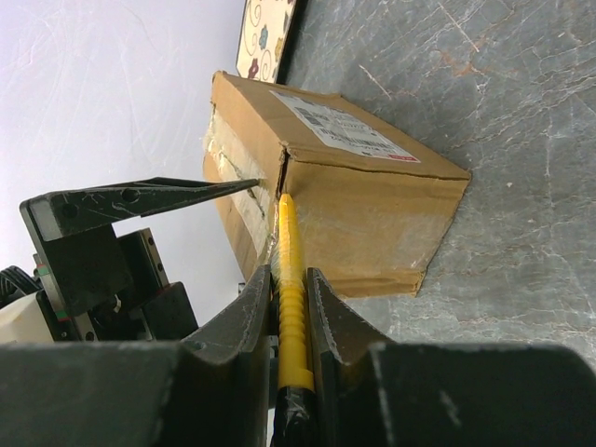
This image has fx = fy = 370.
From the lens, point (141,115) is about 66 centimeters away.
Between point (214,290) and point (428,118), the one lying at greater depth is point (214,290).
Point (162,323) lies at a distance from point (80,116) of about 54 centimeters.
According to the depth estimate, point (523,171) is 21 centimeters from the camera.
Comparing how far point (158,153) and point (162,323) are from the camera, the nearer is point (162,323).
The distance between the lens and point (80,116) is 62 centimeters.
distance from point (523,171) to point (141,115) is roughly 64 centimeters
